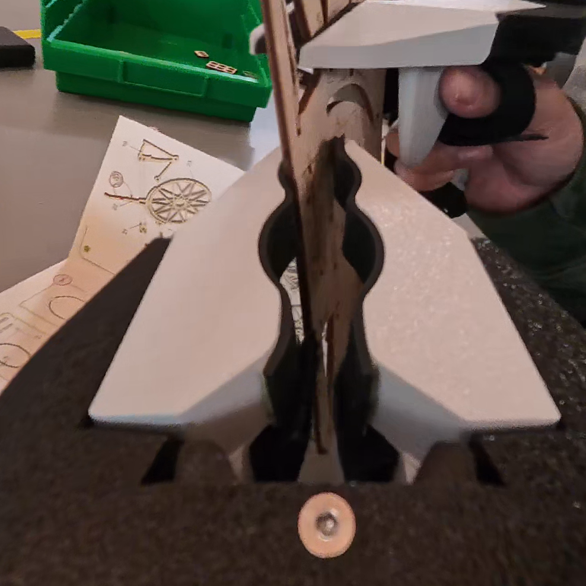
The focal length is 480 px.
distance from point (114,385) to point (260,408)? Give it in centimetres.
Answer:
Approx. 2.1 centimetres.
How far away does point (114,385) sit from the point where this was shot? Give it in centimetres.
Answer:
Approx. 7.3 centimetres.
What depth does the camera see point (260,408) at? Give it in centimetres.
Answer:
Approx. 7.6 centimetres.
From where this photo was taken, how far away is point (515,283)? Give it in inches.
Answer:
Approx. 3.3 inches.
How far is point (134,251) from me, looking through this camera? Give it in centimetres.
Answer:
Approx. 27.1 centimetres.
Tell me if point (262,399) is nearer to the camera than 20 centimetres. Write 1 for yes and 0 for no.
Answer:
1
